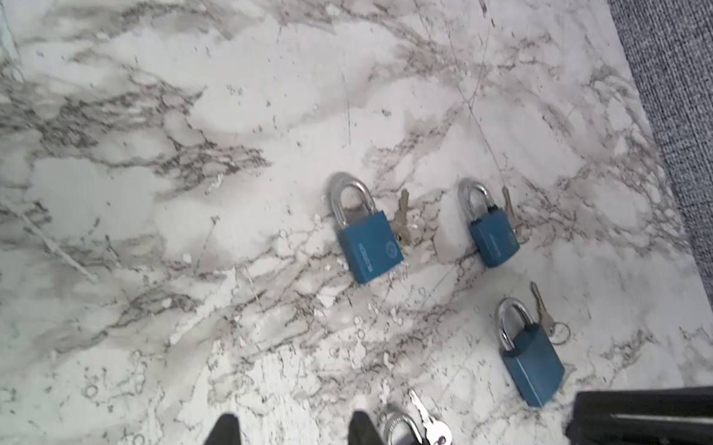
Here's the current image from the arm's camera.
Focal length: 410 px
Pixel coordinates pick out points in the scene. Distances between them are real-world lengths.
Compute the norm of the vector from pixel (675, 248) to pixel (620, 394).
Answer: Roughly 15.9 inches in a straight line.
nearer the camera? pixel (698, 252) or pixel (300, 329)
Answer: Looks like pixel (300, 329).
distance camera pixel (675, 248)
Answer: 21.3 inches, roughly.
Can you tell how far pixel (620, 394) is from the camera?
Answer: About 8.7 inches.
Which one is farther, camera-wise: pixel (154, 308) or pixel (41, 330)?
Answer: Pixel (154, 308) is the farther one.
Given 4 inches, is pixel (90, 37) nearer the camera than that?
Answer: No
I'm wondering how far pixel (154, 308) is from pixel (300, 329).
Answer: Estimated: 3.3 inches.
